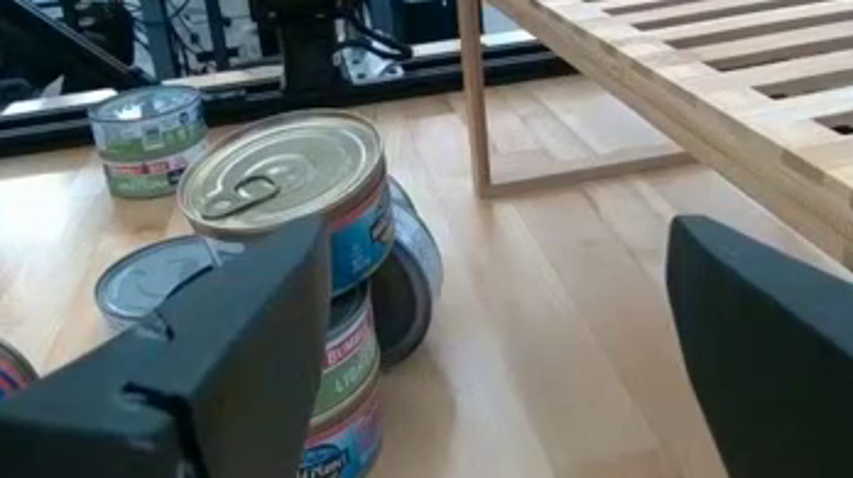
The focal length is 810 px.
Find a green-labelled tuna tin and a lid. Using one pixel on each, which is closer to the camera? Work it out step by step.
Green-labelled tuna tin: pixel (145, 123), depth ≈ 59.6 cm
Lid: pixel (300, 160), depth ≈ 32.8 cm
Comparison: 32.8 < 59.6
Closer: lid
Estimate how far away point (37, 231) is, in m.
0.582
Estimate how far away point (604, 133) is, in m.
0.633
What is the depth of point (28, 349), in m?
0.439
